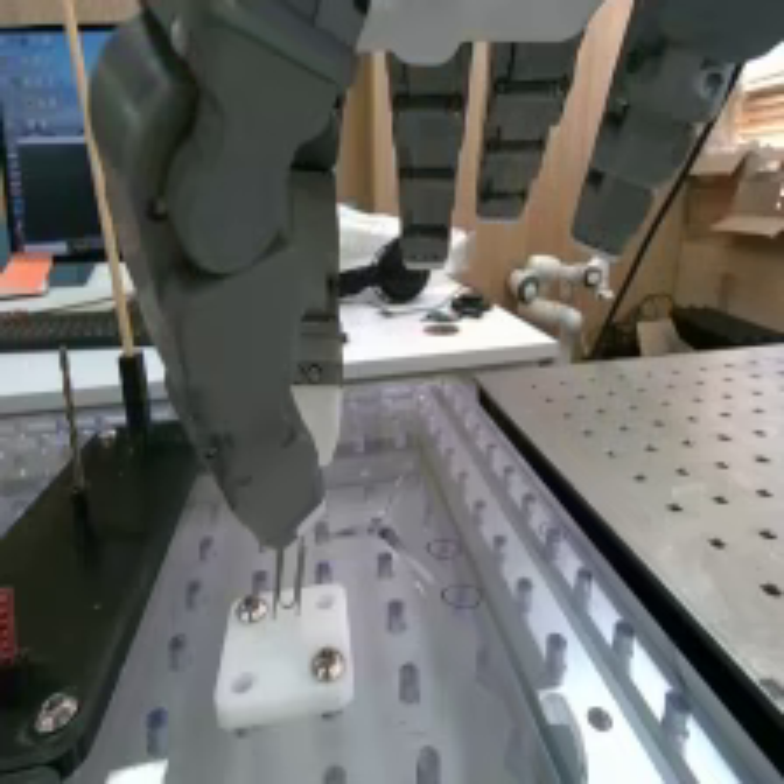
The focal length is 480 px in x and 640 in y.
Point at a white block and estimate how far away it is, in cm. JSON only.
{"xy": [281, 656], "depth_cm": 14.5}
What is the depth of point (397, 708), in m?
0.139
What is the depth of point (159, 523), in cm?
20.6
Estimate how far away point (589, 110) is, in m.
2.640
